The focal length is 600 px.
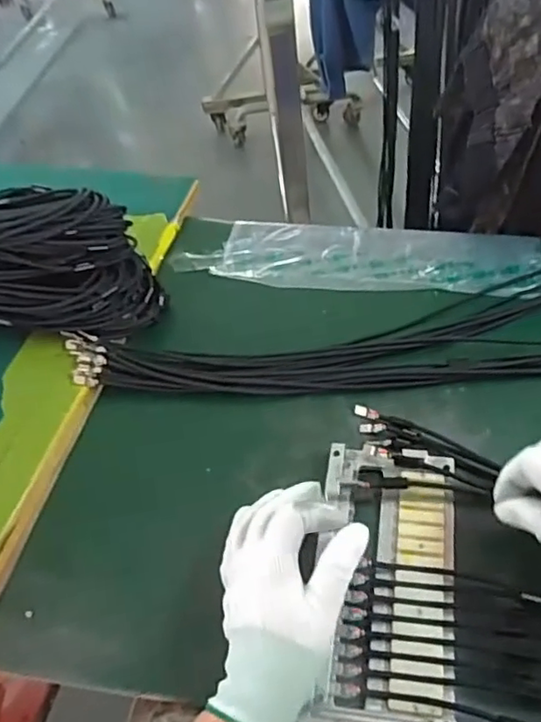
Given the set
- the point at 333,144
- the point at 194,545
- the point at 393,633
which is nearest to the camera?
the point at 393,633

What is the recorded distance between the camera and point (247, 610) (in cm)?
37.3

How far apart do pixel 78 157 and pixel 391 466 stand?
245.5 centimetres

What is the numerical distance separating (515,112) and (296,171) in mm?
439

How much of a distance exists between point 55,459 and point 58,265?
18.2 centimetres

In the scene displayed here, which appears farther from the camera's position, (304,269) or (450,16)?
(450,16)

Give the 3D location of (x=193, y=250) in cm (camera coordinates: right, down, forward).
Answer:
(-8.3, -12.3, 68.5)

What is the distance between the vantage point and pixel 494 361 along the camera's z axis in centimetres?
53.2

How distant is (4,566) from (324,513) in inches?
9.67

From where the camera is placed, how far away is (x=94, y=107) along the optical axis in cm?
259.7

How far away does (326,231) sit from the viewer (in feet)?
2.237

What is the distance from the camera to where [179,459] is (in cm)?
51.4

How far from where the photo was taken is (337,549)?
0.366 meters

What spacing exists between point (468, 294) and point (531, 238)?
0.121 meters

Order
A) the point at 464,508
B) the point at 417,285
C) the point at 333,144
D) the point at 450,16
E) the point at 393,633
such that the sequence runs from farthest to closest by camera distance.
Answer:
the point at 333,144 > the point at 450,16 > the point at 417,285 > the point at 464,508 > the point at 393,633

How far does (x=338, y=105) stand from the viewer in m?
2.179

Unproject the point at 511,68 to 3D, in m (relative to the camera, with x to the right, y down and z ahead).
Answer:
(0.226, -0.270, 0.546)

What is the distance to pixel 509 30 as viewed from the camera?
1.824 feet

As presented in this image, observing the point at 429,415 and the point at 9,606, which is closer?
the point at 9,606

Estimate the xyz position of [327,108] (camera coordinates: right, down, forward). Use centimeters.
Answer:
(21.9, -91.3, 219.2)

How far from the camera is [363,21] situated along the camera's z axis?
1.265 meters

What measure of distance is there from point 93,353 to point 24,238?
117mm

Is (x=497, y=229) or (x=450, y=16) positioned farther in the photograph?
(x=450, y=16)
